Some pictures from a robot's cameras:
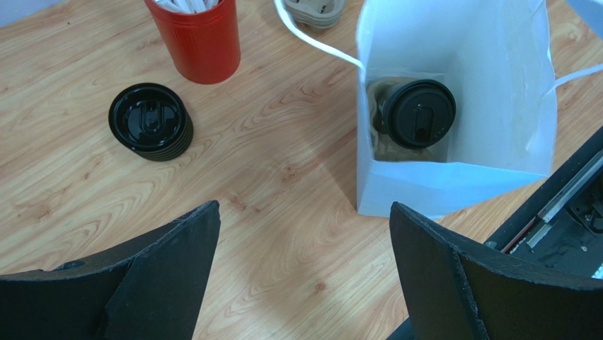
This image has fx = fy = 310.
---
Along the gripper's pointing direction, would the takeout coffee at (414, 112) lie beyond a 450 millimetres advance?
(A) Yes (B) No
(B)
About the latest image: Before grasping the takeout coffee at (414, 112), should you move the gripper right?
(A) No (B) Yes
(B)
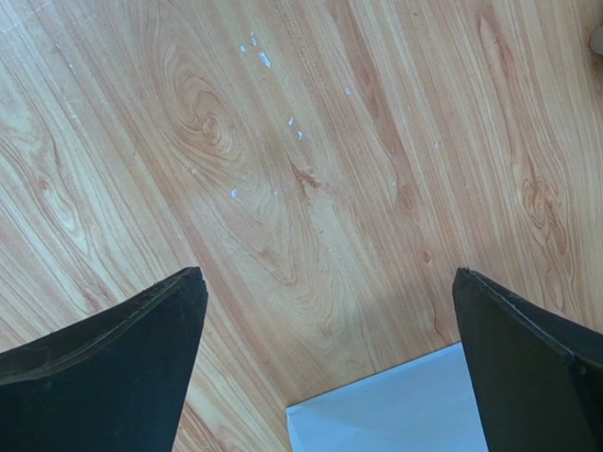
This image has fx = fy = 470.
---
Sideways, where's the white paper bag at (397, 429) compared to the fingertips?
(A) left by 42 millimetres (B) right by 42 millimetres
(B)
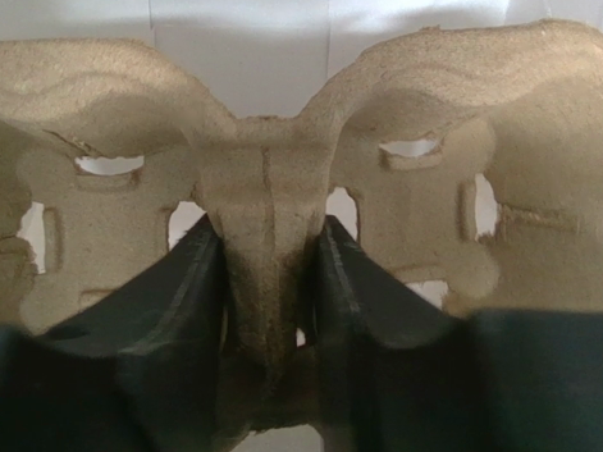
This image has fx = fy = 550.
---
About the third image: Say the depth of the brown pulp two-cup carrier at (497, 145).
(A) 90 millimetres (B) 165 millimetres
(B)
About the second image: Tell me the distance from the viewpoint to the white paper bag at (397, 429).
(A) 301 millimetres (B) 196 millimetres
(A)
